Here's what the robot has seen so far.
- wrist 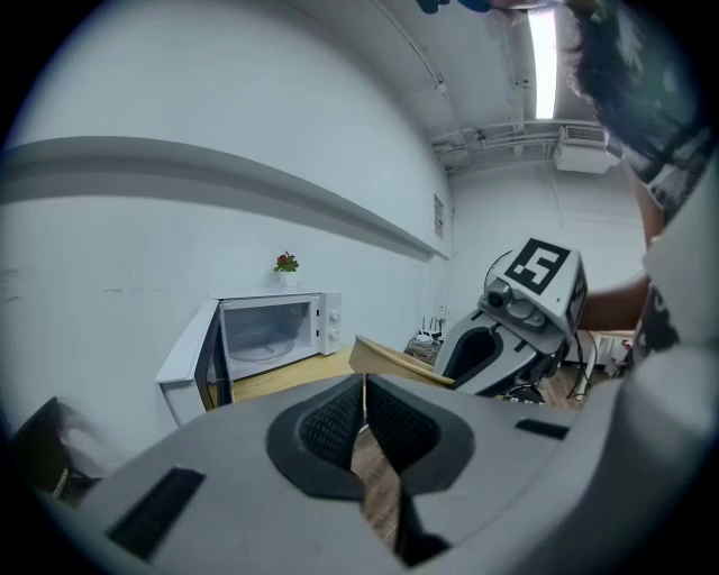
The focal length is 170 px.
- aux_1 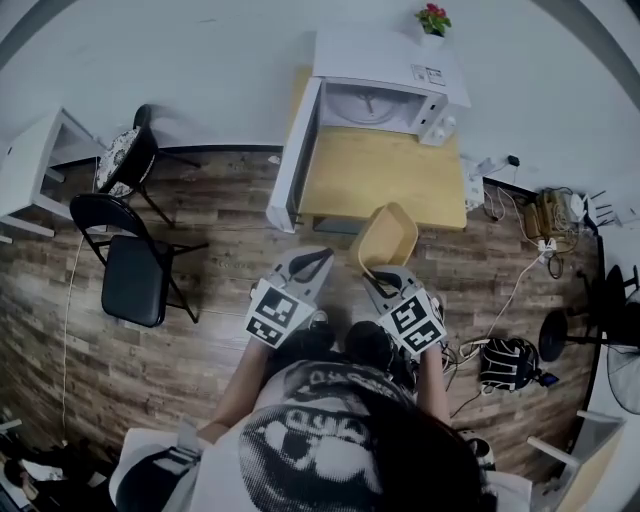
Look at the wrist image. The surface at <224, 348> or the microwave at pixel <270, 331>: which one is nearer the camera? The surface at <224, 348>.
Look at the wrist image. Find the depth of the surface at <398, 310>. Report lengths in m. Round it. 1.7 m.
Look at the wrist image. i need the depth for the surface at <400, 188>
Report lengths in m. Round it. 1.3 m.
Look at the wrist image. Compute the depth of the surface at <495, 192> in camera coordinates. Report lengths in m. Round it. 2.2 m.
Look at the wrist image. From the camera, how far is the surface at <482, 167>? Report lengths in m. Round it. 2.3 m.
